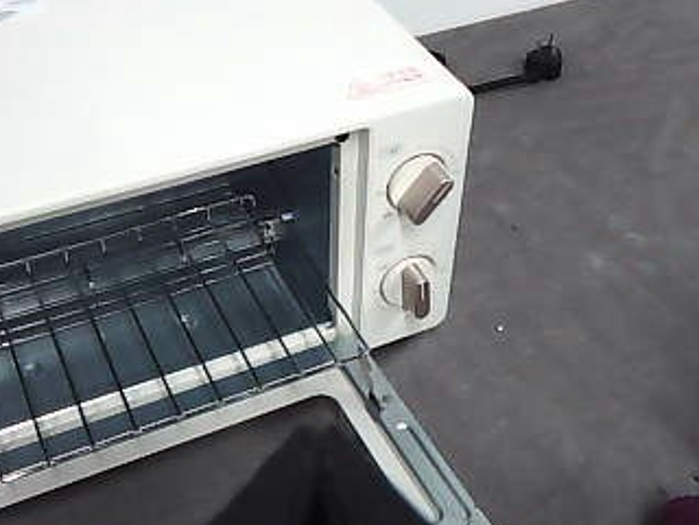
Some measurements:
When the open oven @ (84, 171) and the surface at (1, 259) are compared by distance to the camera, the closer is the open oven @ (84, 171).
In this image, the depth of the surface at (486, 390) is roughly 25.3 inches.
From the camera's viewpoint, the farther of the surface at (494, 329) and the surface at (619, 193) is the surface at (619, 193).
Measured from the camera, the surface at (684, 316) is 27.4 inches away.
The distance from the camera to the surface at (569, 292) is 28.1 inches.
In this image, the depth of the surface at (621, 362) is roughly 26.1 inches.
